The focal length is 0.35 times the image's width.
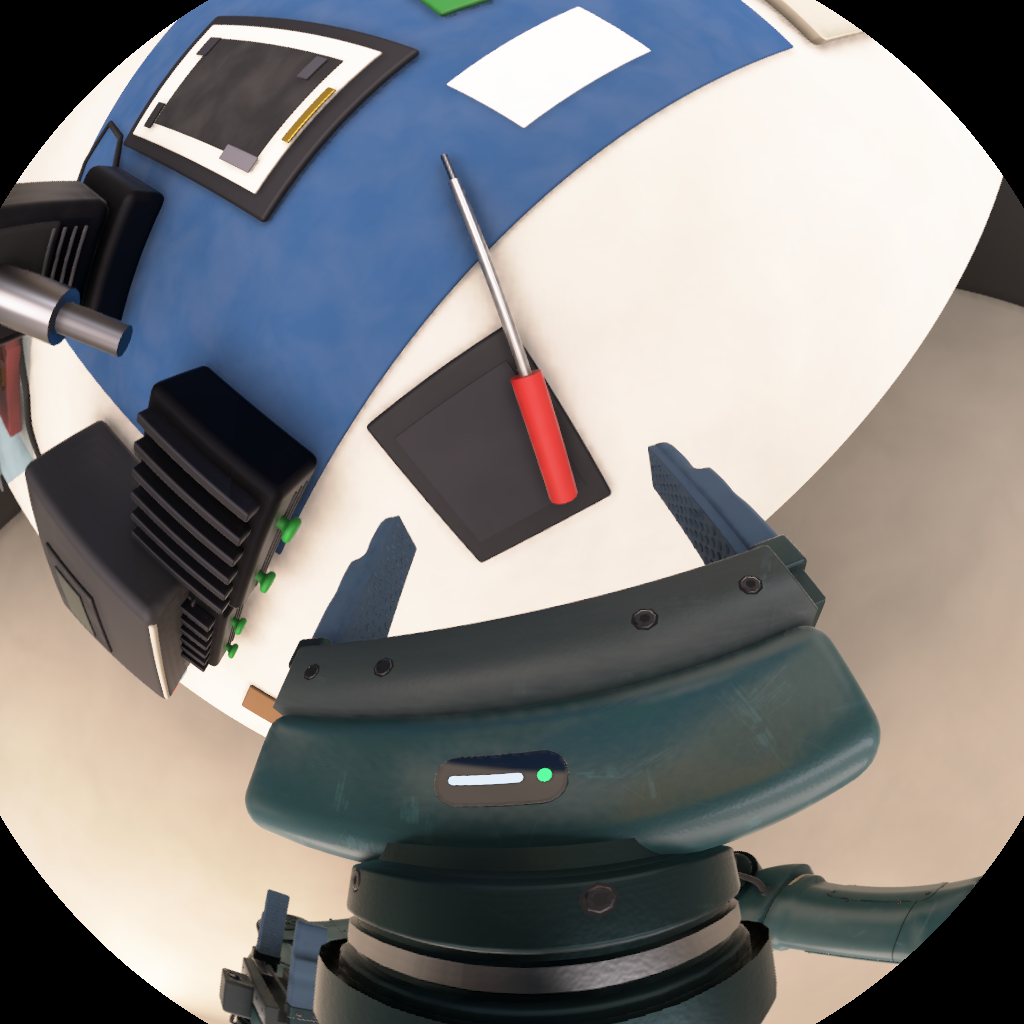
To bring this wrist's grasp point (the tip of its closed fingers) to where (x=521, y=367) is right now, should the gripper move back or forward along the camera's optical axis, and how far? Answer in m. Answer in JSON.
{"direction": "forward", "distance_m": 0.029}

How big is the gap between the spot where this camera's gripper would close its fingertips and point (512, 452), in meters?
0.07

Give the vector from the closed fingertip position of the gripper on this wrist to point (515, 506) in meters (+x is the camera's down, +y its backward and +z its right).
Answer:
(0.001, -0.086, -0.003)

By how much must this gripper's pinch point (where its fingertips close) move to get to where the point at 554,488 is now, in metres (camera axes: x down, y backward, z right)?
(-0.009, -0.062, 0.020)

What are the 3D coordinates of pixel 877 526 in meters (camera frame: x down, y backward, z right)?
(0.035, -0.538, 0.873)

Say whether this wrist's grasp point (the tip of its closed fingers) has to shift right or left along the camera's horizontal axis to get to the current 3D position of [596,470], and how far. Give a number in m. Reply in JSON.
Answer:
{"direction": "right", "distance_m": 0.049}

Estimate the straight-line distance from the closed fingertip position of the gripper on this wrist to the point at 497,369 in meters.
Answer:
0.09

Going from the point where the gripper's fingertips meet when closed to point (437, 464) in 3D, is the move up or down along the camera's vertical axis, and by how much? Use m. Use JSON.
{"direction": "up", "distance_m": 0.025}

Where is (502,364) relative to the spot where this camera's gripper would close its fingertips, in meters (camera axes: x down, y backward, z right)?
(-0.078, -0.038, -0.011)

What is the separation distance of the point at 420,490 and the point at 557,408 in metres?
0.10

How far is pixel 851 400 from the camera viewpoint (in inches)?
7.59

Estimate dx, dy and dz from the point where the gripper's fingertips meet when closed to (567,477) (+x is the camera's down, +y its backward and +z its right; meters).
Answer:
(-0.016, -0.059, 0.028)

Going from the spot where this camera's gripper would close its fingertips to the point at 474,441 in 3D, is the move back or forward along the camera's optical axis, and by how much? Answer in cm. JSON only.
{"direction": "forward", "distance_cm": 6.3}

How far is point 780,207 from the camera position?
0.13m

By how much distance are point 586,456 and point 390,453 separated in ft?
0.41

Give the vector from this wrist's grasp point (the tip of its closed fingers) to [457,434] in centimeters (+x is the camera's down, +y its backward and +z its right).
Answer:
(-4.2, -6.0, -3.8)

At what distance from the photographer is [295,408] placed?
0.669 feet

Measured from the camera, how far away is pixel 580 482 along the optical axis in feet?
0.75

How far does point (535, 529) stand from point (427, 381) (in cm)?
12.2

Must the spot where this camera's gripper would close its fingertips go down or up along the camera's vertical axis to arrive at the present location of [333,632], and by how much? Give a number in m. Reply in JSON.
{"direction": "down", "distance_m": 0.042}
